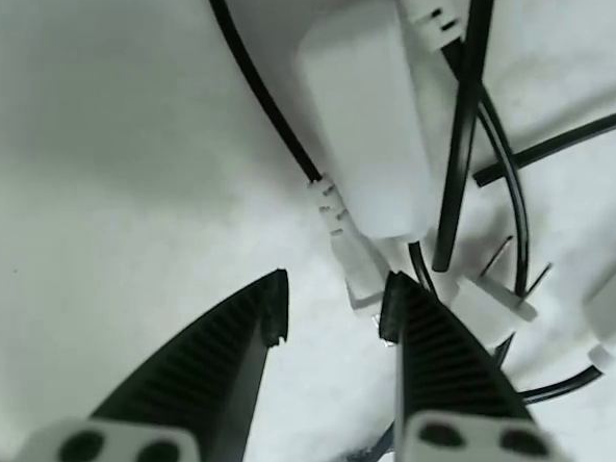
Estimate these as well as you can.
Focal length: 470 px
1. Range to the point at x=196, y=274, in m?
The camera is 0.149 meters from the point at x=196, y=274.
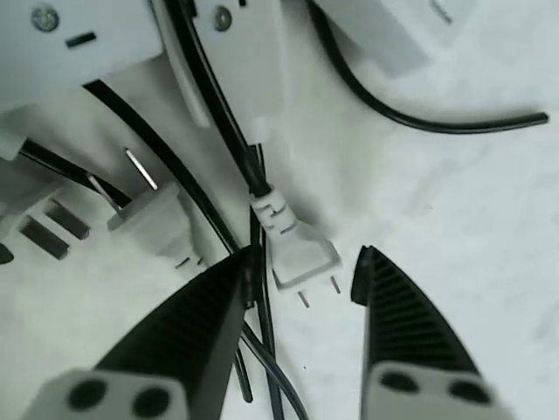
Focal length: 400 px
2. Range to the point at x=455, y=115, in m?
The camera is 0.128 meters from the point at x=455, y=115.
